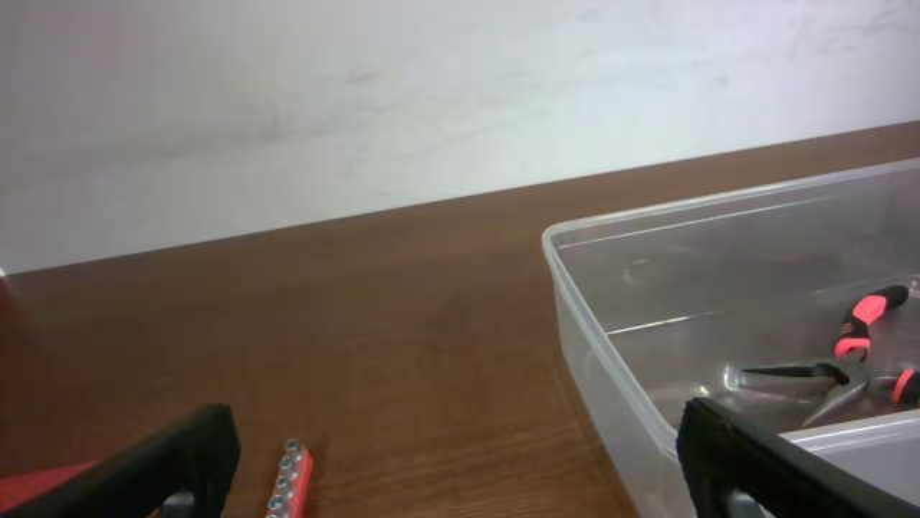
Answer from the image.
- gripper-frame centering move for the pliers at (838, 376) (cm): 23 right / 12 down
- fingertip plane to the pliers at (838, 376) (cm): 15
